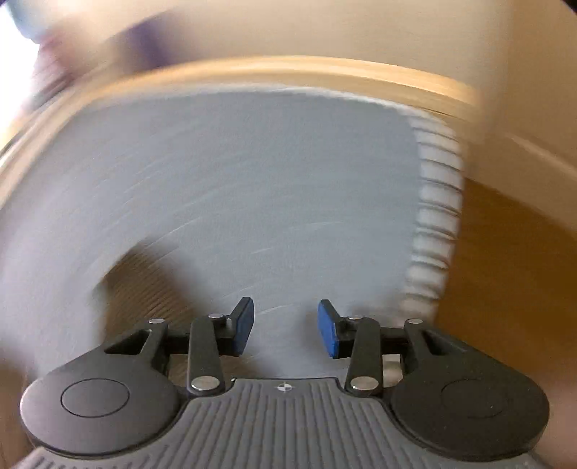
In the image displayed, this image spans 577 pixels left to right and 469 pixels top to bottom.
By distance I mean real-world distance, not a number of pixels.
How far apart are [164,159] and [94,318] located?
28.0cm

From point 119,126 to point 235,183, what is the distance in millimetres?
477

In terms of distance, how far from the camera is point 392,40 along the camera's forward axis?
1.781ft

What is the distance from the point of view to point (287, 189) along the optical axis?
310 millimetres

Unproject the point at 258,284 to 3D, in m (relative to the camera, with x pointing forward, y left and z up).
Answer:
(0.258, 0.025, -0.039)

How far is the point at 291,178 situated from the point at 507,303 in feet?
2.329

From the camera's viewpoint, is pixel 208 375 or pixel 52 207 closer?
pixel 208 375

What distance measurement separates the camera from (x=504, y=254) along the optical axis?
2.033 feet

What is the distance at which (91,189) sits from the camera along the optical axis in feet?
1.471

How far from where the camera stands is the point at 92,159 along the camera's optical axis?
0.515 m

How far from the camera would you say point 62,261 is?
369 mm

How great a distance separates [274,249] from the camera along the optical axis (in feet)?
0.895

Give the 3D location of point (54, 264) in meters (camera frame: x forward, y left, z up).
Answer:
(0.371, 0.427, -0.040)

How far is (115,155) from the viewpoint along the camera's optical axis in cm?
48.4

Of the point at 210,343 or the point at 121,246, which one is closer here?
the point at 210,343

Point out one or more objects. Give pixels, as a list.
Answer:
- pants [144, 288]

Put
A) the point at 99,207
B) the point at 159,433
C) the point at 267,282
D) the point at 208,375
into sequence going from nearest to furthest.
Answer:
the point at 159,433
the point at 208,375
the point at 267,282
the point at 99,207

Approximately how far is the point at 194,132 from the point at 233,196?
7.83 inches
